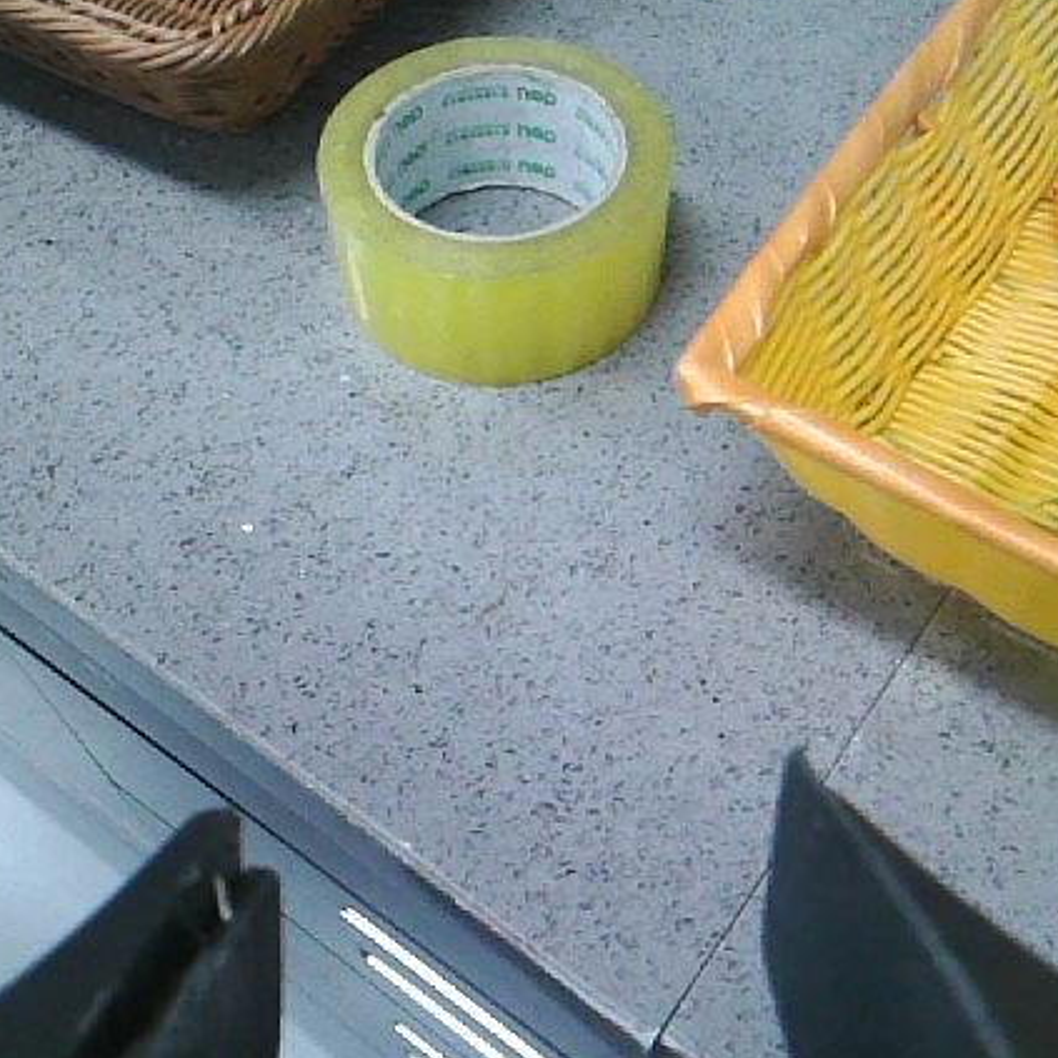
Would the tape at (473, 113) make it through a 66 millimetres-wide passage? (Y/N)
N
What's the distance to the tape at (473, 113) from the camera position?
It's roughly 41.7 centimetres from the lens.
